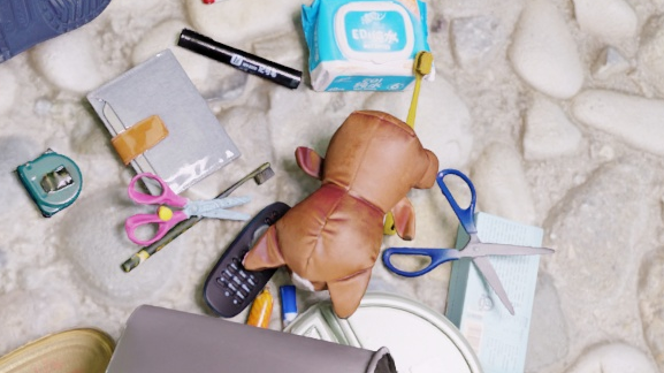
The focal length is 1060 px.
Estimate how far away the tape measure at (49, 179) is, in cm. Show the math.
Edge pixels: (39, 155), (69, 206)
Physical size across the line of sight ≈ 5.7 cm
Size in the image = √((69 - 39)² + (206 - 155)²) = 59 px
Distance from the camera = focal length × physical size / size in the image = 1060 × 5.7 / 59 = 102.4 cm
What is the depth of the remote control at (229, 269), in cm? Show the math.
Edge pixels: (288, 205), (211, 313)
Physical size across the line of sight ≈ 13.0 cm
Size in the image = √((288 - 211)² + (313 - 205)²) = 133 px
Distance from the camera = focal length × physical size / size in the image = 1060 × 13.0 / 133 = 103.6 cm
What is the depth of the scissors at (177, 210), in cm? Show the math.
Edge pixels: (127, 192), (250, 199)
Physical size across the line of sight ≈ 11.9 cm
Size in the image = √((250 - 127)² + (199 - 192)²) = 123 px
Distance from the camera = focal length × physical size / size in the image = 1060 × 11.9 / 123 = 102.6 cm
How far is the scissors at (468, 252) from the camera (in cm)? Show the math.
Edge pixels: (439, 171), (553, 253)
Physical size across the line of sight ≈ 14.1 cm
Size in the image = √((553 - 439)² + (253 - 171)²) = 140 px
Distance from the camera = focal length × physical size / size in the image = 1060 × 14.1 / 140 = 106.8 cm
